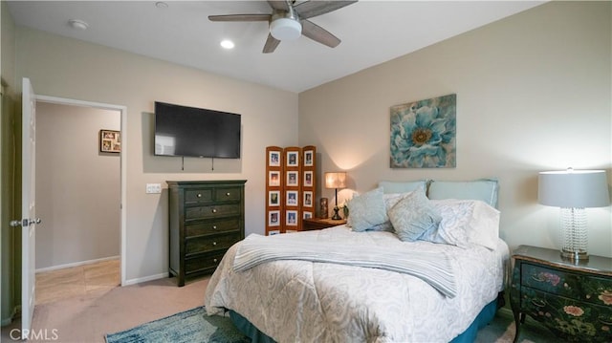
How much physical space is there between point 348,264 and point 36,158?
14.6 ft

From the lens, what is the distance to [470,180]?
2852 mm

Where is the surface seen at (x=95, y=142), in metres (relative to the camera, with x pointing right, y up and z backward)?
(-3.15, 0.43, -4.29)

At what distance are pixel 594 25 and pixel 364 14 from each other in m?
1.75

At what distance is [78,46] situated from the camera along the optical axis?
3051 millimetres

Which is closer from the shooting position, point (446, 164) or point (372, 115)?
point (446, 164)

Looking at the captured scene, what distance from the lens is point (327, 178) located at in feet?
13.2

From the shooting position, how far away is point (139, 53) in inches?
134

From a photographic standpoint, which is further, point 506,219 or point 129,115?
point 129,115

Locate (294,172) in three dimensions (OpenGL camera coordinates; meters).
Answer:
(-0.19, -0.02, -4.55)

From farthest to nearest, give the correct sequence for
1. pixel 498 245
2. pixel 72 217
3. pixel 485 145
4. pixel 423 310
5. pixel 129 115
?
pixel 72 217 → pixel 129 115 → pixel 485 145 → pixel 498 245 → pixel 423 310

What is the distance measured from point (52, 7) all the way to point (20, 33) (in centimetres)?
64

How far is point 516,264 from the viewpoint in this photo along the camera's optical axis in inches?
83.0

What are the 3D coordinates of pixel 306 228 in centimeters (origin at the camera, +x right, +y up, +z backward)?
(1, -84, -419)

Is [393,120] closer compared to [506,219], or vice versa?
[506,219]

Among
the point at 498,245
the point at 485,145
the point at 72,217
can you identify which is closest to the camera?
the point at 498,245

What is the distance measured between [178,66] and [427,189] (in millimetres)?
3386

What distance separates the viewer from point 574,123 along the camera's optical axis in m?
2.29

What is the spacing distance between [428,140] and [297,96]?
2566 mm

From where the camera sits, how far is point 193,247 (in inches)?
133

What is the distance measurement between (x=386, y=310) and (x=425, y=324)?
0.27 meters

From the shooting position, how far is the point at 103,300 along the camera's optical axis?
291 cm

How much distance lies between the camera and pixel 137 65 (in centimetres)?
341
